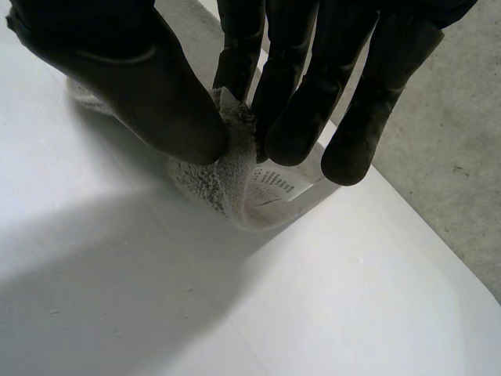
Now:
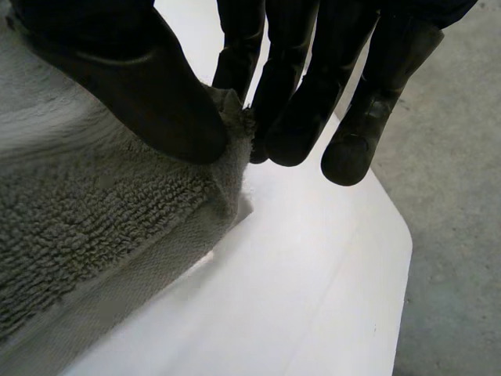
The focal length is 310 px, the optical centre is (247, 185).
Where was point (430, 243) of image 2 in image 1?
out of view
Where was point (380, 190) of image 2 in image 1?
[455, 257]
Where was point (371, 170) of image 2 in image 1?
[439, 237]
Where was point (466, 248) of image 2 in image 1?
out of view
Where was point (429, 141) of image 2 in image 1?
[497, 203]
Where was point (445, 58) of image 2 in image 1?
[497, 126]
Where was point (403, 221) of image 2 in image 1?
[486, 288]
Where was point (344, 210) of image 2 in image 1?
[441, 283]
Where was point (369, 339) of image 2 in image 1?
out of view
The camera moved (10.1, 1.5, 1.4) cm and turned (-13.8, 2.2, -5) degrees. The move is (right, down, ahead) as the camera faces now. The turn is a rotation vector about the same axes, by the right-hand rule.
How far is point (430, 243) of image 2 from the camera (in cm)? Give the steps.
Same point in image 1: out of view, so can't triangulate
Depth by eye: about 59.6 cm
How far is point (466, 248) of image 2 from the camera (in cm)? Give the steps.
Same point in image 1: out of view, so can't triangulate
Depth by eye: about 56.6 cm
